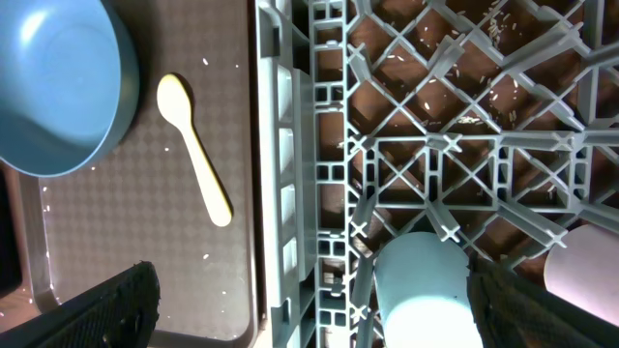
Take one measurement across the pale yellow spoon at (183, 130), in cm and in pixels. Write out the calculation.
Physical size ≈ 15.8 cm
Edge pixels: (163, 77), (219, 225)
Size in pixels = √((219 - 163)² + (225 - 77)²) = 158 px
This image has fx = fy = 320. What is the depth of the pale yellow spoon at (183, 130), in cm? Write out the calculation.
Depth = focal length × physical size / size in pixels = 320 × 15.8 / 158 = 32.0 cm
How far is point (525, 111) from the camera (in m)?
0.239
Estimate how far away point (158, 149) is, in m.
0.326
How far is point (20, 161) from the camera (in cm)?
31.8
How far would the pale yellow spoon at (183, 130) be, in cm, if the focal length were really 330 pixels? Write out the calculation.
Depth = focal length × physical size / size in pixels = 330 × 15.8 / 158 = 33.0 cm
